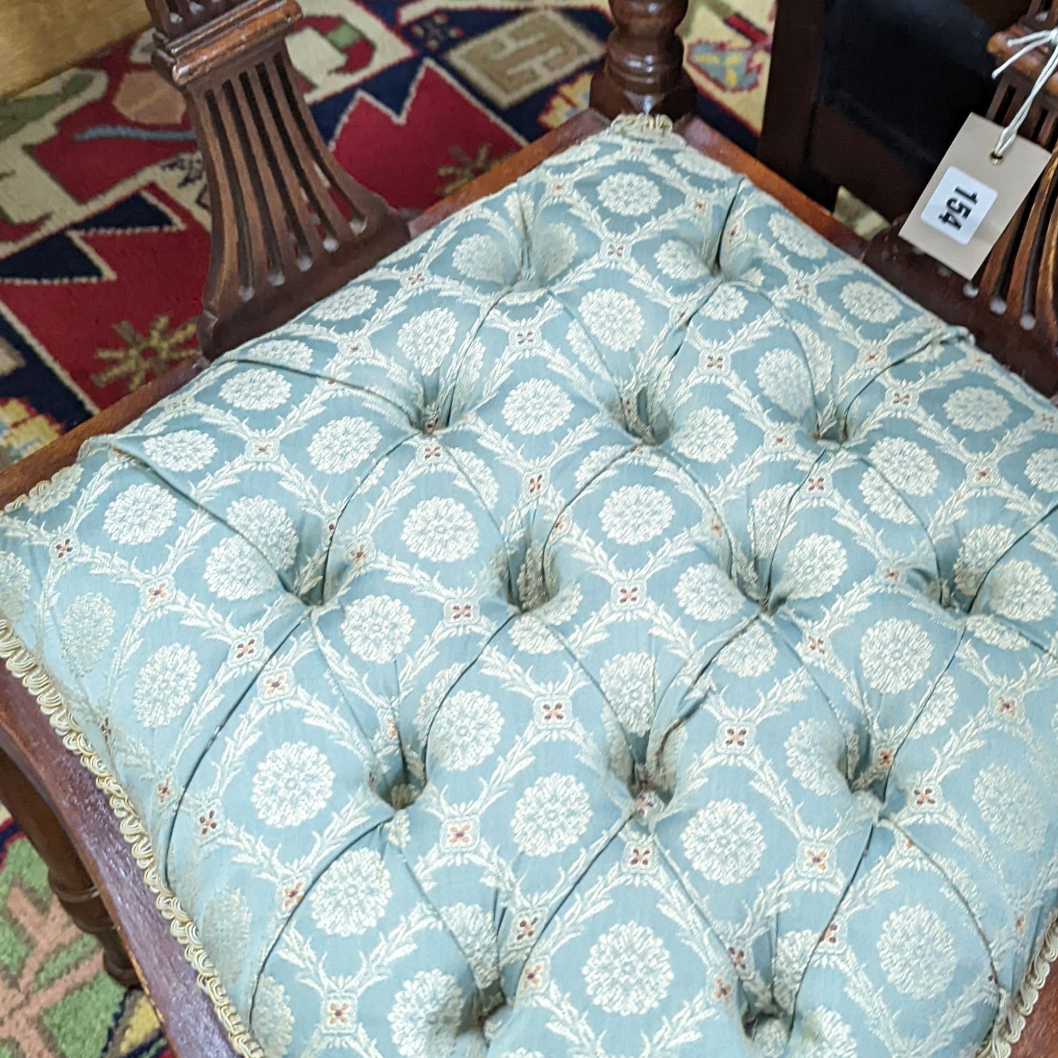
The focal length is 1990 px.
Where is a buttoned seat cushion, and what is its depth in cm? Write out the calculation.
Location: (621, 720)
Opposite edges: (89, 450), (1055, 942)
Size in the image = √((1055 − 89)² + (942 − 450)²) = 1084 px
Physical size ≈ 39.9 cm
Distance from the camera = focal length × physical size ÷ size in the image = 1990 × 39.9 ÷ 1084 = 73.2 cm
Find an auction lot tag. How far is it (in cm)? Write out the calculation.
Location: (973, 197)
Opposite edges: (929, 257), (1011, 141)
Size in the image = √((1011 − 929)² + (257 − 141)²) = 142 px
Physical size ≈ 6.1 cm
Distance from the camera = focal length × physical size ÷ size in the image = 1990 × 6.1 ÷ 142 = 85.5 cm
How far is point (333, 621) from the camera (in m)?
0.743
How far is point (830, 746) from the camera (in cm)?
72.6
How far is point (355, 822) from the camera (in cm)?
70.1
